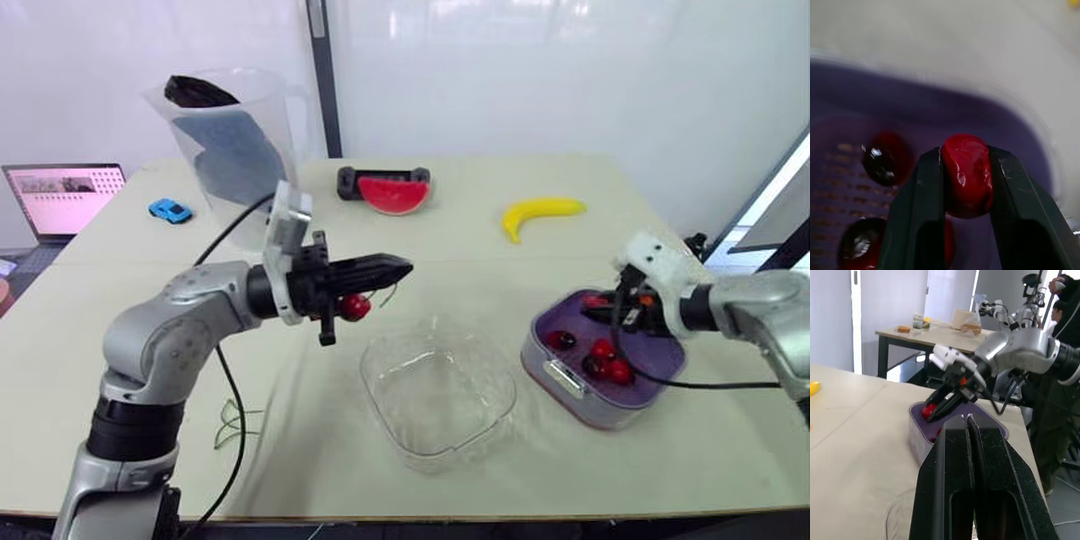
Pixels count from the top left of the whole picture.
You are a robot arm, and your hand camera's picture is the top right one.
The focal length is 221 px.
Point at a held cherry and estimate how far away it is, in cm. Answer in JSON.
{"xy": [967, 175], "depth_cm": 7.1}
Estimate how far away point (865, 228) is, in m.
0.118
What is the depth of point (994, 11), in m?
0.203
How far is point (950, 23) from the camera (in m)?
0.193
